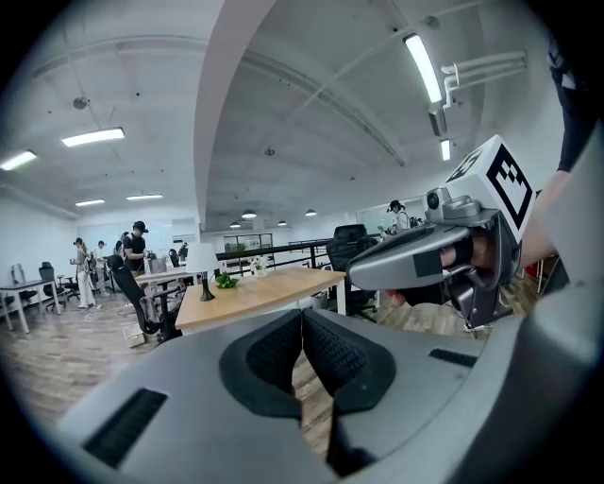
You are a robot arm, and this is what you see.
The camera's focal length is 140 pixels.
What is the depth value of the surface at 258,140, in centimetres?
310.0
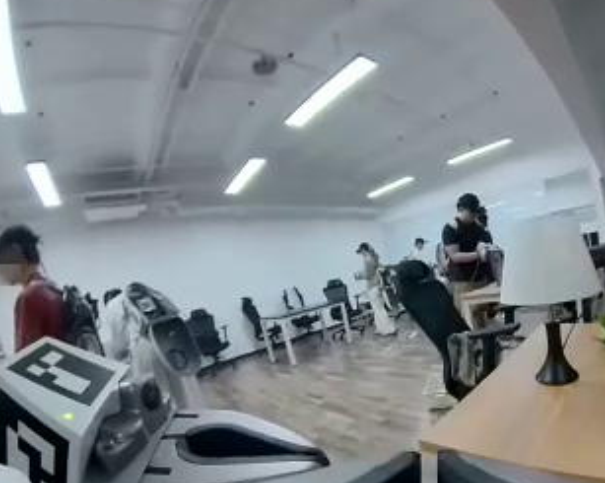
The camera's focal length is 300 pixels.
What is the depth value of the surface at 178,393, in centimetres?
223.6
